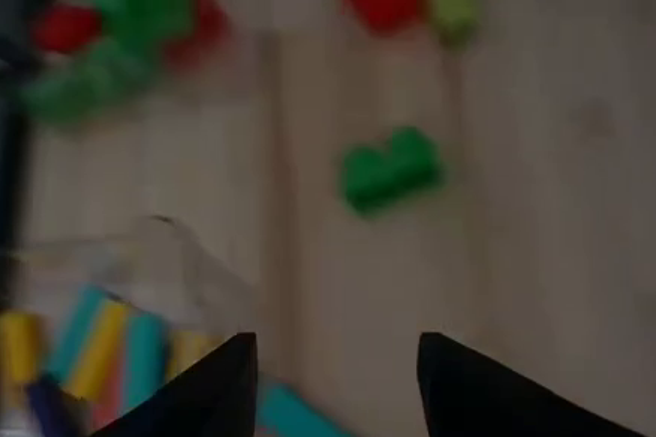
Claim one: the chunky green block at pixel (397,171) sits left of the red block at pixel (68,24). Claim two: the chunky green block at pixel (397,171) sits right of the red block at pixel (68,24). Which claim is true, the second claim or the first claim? the second claim
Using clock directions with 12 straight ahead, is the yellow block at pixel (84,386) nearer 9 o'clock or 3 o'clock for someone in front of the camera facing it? 3 o'clock
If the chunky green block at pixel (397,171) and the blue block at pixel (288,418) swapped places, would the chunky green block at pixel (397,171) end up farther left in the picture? yes
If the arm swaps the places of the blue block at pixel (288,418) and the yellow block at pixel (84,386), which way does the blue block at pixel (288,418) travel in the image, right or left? left
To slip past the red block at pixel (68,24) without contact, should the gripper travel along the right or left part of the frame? right
